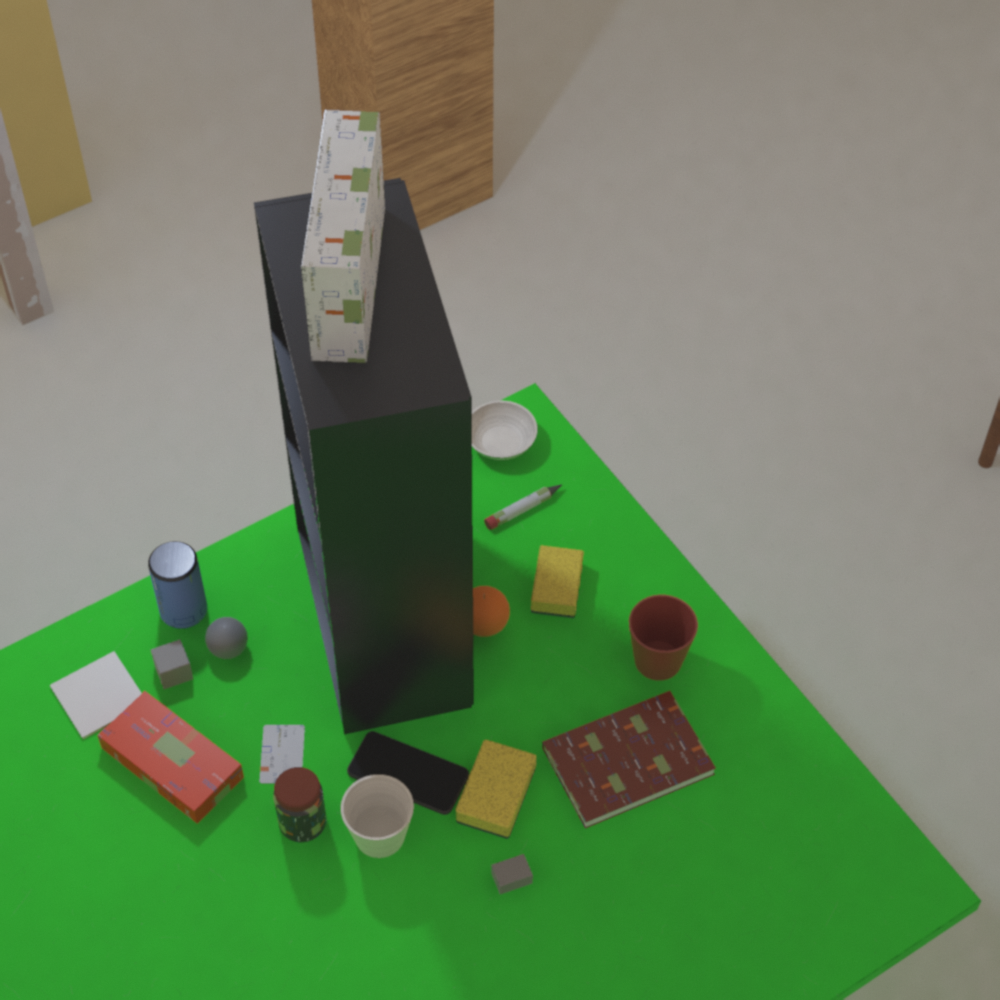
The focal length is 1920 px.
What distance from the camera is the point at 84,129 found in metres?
4.135

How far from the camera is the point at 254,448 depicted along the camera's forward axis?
142.44 inches

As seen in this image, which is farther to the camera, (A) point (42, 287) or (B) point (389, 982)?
(A) point (42, 287)

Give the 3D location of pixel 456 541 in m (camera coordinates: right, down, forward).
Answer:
(-0.051, 0.049, 2.242)

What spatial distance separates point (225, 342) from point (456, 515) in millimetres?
1681

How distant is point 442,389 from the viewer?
2049mm

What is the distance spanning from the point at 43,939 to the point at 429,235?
1.975m

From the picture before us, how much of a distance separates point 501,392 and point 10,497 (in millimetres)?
944

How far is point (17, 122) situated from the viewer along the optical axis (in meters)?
3.743

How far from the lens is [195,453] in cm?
361.0

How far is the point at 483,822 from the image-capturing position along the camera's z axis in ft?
7.962

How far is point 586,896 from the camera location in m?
2.396

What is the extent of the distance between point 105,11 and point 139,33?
4.50 inches

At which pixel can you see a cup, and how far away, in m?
[377, 814], 2.458 m

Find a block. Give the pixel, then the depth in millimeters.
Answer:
(511, 874), 2386 millimeters

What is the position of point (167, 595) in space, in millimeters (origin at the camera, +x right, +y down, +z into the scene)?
(-444, 127, 2560)

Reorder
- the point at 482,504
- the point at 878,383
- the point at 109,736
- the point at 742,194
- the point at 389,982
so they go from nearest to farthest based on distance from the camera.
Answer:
the point at 389,982, the point at 109,736, the point at 482,504, the point at 878,383, the point at 742,194

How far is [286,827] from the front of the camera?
2.408 m

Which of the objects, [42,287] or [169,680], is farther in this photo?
[42,287]
